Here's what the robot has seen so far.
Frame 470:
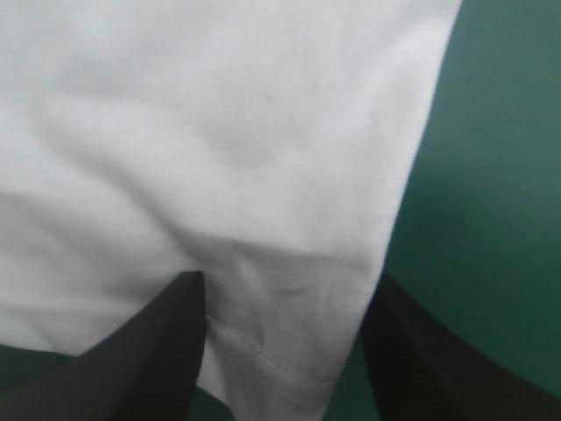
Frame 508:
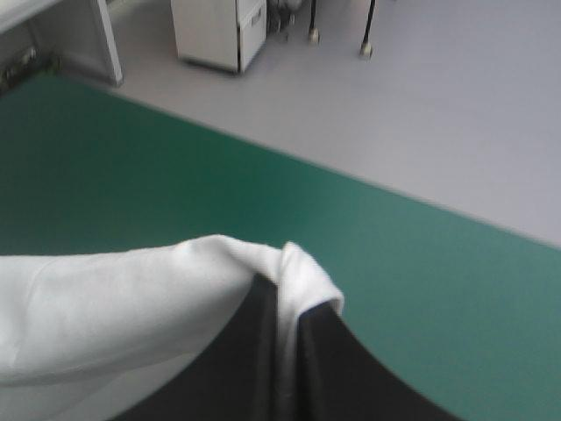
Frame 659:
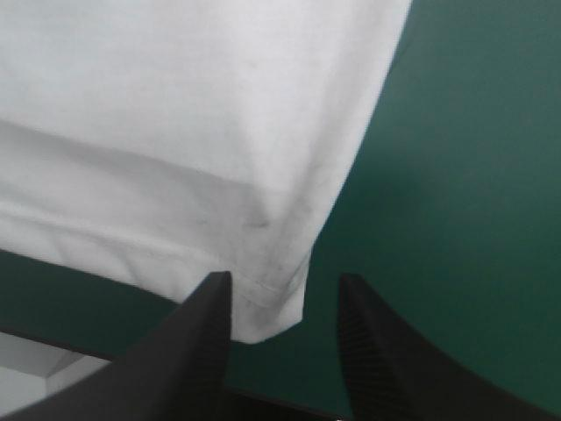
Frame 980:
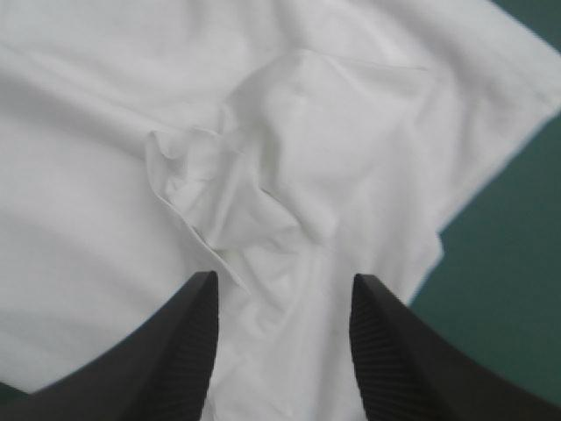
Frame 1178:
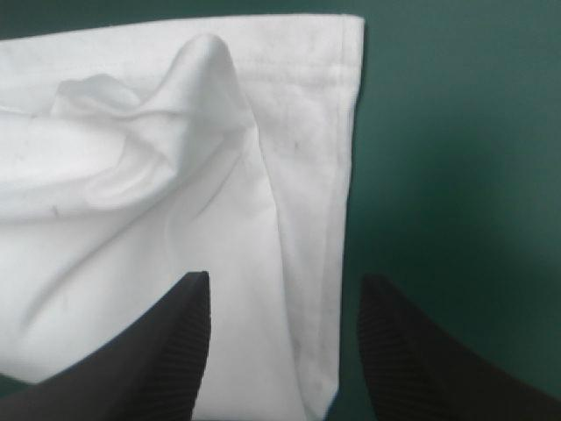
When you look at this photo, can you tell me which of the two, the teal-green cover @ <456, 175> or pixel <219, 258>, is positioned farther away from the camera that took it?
Pixel <219, 258>

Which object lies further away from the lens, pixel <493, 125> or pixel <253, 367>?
Pixel <253, 367>

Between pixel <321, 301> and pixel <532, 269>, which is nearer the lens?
Pixel <532, 269>

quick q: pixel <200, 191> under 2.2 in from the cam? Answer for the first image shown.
No

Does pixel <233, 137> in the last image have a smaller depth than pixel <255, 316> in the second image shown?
No

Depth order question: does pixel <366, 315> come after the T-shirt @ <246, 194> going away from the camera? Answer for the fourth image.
No

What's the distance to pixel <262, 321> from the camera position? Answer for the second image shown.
3.6 in

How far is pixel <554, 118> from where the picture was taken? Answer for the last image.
5.3 in

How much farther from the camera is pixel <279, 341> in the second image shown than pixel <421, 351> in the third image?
0.8 in

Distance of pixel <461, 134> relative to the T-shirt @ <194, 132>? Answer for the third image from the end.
3.6 in

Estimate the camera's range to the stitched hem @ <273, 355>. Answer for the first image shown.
4.8 in

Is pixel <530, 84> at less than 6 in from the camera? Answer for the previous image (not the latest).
No

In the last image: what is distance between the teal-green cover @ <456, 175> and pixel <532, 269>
1.5 in

